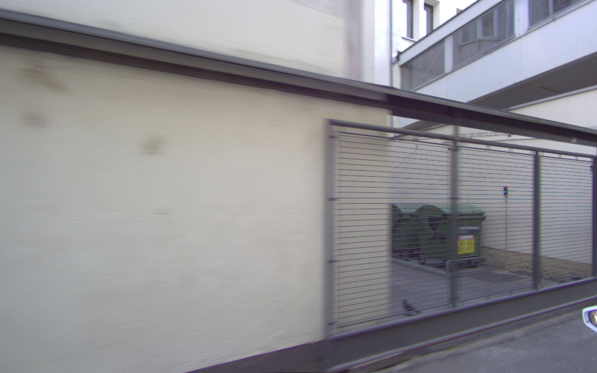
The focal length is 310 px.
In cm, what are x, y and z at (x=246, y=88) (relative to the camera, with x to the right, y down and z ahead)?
(-40, -70, 224)

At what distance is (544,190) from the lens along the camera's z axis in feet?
20.6

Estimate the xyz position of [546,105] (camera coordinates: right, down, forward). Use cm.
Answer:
(506, -164, 629)

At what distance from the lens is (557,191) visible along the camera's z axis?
6094 millimetres

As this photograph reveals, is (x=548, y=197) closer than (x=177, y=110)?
No

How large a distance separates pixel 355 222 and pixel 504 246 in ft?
20.1

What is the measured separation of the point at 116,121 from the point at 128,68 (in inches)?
12.8

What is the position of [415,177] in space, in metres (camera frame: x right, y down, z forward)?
(3.55, -0.33, 9.42)

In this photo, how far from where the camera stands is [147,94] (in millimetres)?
1954

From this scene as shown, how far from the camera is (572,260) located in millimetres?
5848

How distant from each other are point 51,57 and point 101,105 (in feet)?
1.09

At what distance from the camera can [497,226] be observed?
7159mm

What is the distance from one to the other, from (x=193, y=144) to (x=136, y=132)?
1.14 ft

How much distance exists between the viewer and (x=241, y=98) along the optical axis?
7.28 feet

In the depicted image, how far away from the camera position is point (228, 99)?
2.16 meters

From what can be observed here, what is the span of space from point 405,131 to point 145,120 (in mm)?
2097

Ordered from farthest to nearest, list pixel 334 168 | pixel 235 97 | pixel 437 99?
pixel 437 99 → pixel 334 168 → pixel 235 97

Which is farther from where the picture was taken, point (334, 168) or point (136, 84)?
point (334, 168)

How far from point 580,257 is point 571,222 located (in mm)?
772

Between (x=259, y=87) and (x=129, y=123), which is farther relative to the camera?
(x=259, y=87)

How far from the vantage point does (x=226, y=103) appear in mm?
2191

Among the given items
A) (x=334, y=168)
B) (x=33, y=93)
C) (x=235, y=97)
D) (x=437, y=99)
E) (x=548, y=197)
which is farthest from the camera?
(x=548, y=197)

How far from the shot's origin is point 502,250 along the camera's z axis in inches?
278
